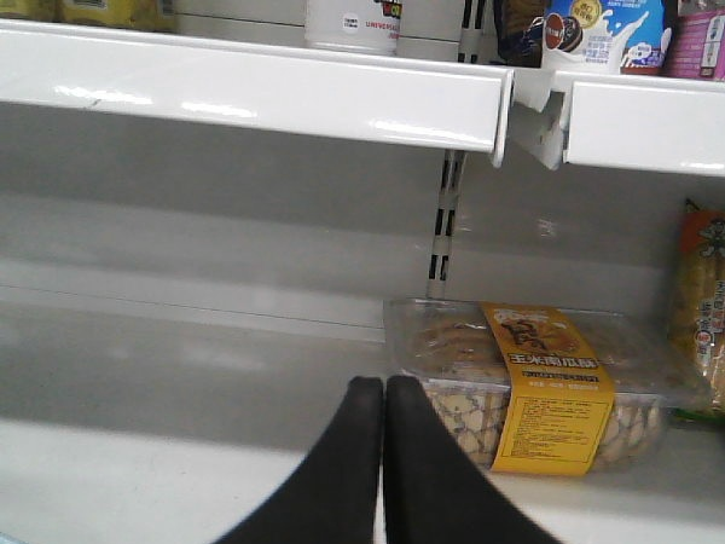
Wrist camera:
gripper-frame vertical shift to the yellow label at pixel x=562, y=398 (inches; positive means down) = 6.4
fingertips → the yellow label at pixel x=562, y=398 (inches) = 12.9
